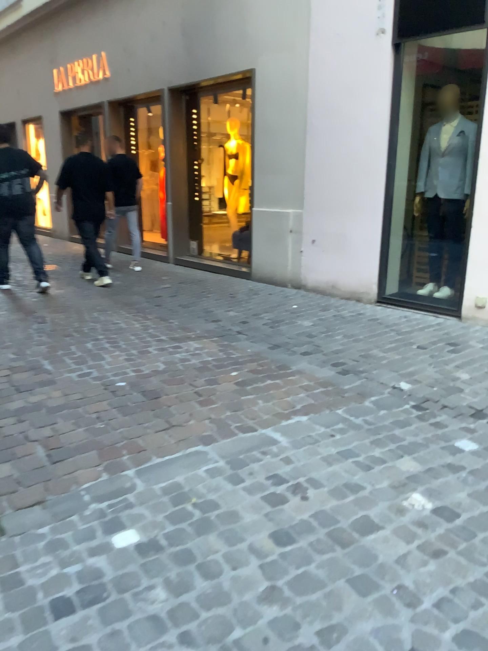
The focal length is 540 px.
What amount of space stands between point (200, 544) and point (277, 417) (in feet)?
3.46

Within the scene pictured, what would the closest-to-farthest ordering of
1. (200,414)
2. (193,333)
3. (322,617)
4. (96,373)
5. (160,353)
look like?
(322,617) < (200,414) < (96,373) < (160,353) < (193,333)

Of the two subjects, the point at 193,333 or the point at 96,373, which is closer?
the point at 96,373

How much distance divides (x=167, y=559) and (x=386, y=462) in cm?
107

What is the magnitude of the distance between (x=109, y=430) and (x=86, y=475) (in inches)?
15.9

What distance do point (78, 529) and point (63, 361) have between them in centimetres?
187

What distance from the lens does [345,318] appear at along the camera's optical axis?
189 inches

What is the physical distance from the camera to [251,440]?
99.6 inches

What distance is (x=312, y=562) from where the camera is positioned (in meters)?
1.73

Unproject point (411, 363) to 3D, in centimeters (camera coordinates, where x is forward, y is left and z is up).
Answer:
(364, -114, -31)

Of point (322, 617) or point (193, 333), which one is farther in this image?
point (193, 333)

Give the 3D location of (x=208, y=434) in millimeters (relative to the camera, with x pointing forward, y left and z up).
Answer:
(2580, 166, -559)

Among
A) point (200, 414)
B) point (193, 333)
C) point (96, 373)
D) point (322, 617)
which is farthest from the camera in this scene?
point (193, 333)

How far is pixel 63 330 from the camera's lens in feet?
14.3

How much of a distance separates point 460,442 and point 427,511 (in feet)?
2.14

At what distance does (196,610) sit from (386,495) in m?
0.91

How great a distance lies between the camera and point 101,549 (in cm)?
179

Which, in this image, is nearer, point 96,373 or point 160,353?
point 96,373

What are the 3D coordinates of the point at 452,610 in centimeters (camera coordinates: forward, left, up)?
(154, -60, -84)

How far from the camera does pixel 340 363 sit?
363 centimetres

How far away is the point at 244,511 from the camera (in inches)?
78.5

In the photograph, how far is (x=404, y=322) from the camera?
464 centimetres

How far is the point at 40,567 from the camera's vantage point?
1.72 metres
